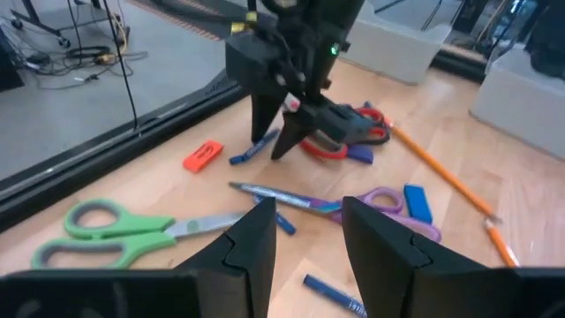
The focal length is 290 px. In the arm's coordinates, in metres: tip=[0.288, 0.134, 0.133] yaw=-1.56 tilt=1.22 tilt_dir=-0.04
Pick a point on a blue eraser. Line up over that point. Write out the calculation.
Blue eraser: at (418, 201)
Where the gripper would land: below the image
Offset right in the image ≈ 0.148 m
Offset up in the image ≈ 0.132 m
Image right, in the arm's axes = (cos(yaw), sin(yaw)) = (cos(-1.56), sin(-1.56)) = (0.011, -1.000)
Image up, in the arm's axes = (-sin(yaw), cos(yaw)) = (1.000, 0.011)
Move = offset right · image right + offset up · image up = 0.148 · (0.011, -1.000) + 0.132 · (1.000, 0.011) = (0.134, -0.147) m
Goal = tip + move = (0.288, 0.134) + (0.134, -0.147) = (0.422, -0.013) m
Length of the move = √(0.134² + (-0.147)²) = 0.199 m
Lined up before moving (within 0.02 m)? 0.199 ≥ 0.02, so no
